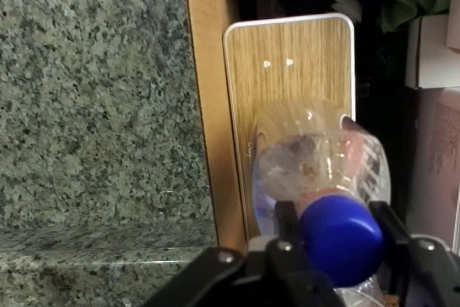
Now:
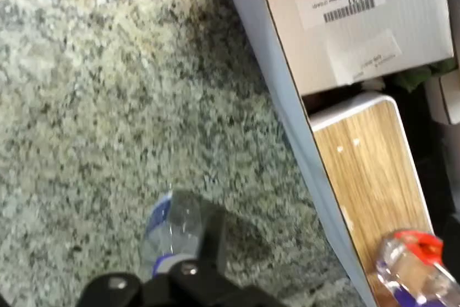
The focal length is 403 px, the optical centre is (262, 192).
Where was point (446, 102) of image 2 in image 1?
[420, 54]
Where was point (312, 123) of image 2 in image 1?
[243, 20]
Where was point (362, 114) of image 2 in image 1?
[307, 27]
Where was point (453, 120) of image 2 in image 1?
[422, 83]
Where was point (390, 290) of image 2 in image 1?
hidden
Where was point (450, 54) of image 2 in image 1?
out of view
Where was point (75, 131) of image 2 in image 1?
out of view
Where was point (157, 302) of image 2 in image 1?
on the gripper
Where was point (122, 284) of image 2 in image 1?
on the gripper
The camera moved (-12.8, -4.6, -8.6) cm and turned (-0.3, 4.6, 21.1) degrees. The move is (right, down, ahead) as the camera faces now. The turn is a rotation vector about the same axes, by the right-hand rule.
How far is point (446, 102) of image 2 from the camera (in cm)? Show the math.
Same point in image 1: (420, 54)
Lens distortion: small
With the camera's turn undone = (420, 54) rotated by (0.3, -4.6, -21.1) degrees = (326, 14)
Parallax in x = 326 − 446 = -120 px
Pixels from centre = 326 − 262 = 64 px
Depth = (focal length × move right − pixels from centre × move ahead) / parallax = (403 × (-12.8) − 64 × (-8.6)) / (-120) = (-5158.4 − (-550.4)) / (-120) = -4608 / (-120) = 38.4 cm
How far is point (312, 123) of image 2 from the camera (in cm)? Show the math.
Same point in image 1: (243, 20)
Lens distortion: small
With the camera's turn undone = (243, 20) rotated by (0.3, -4.6, -21.1) degrees = (149, 40)
Parallax in x = 149 − 312 = -163 px
Pixels from centre = 149 − 262 = -113 px
Depth = (focal length × move right − pixels from centre × move ahead) / parallax = (403 × (-12.8) − (-113) × (-8.6)) / (-163) = (-5158.4 − 971.8) / (-163) = -6130.2 / (-163) = 37.6 cm
